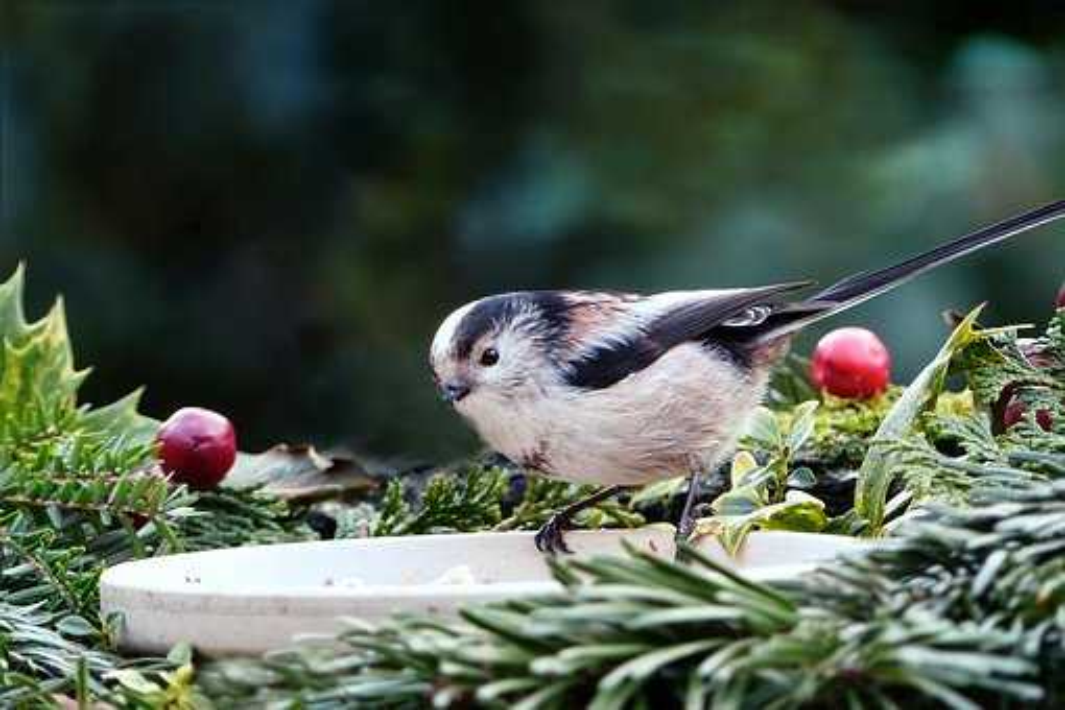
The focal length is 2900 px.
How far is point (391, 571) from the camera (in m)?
0.57
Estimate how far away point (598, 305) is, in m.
0.72
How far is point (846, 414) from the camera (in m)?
0.67
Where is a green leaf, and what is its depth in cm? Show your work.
Position in the image: (905, 420)
Edge pixels: (859, 514), (976, 308)
Span in pixels = √((976 − 859)² + (514 − 308)²) = 237 px
Real span ≈ 4.8 cm
Depth = focal length × real span ÷ span in pixels = 2900 × 4.8 ÷ 237 = 58.7 cm
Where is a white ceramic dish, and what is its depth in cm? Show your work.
Position in the image: (370, 583)
Edge pixels: (107, 608), (846, 539)
Span in pixels = √((846 − 107)² + (608 − 539)²) = 742 px
Real span ≈ 13.7 cm
Depth = focal length × real span ÷ span in pixels = 2900 × 13.7 ÷ 742 = 53.5 cm
